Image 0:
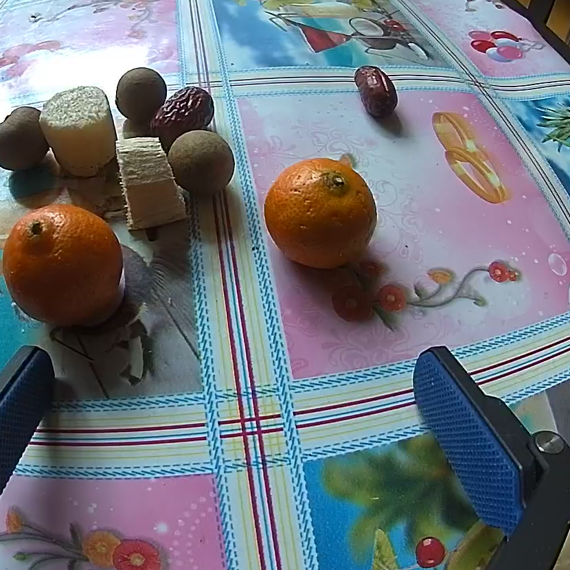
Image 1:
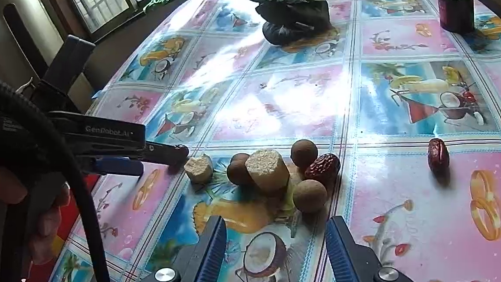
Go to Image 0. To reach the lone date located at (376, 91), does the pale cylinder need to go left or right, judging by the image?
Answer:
right
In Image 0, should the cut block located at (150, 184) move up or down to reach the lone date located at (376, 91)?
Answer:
up
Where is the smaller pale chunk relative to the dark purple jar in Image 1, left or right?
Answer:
left
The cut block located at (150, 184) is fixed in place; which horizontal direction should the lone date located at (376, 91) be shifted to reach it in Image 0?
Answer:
left
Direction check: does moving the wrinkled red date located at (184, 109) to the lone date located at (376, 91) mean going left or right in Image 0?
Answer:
right
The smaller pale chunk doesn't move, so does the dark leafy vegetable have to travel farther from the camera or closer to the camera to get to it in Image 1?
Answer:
closer
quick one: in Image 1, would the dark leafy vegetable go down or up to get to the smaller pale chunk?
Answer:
down
